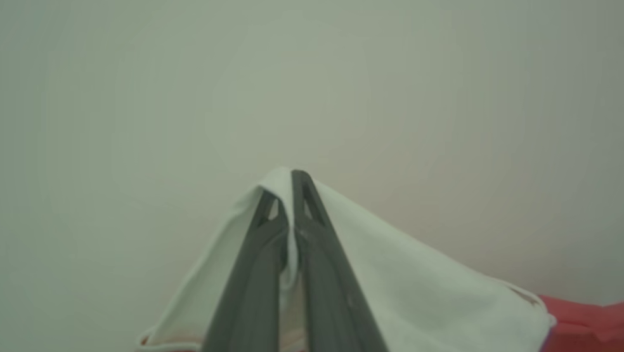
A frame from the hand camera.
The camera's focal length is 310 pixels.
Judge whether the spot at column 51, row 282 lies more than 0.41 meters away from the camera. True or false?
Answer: false
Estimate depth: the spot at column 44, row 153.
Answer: 0.234 meters
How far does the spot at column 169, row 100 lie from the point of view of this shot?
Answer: 0.256 meters
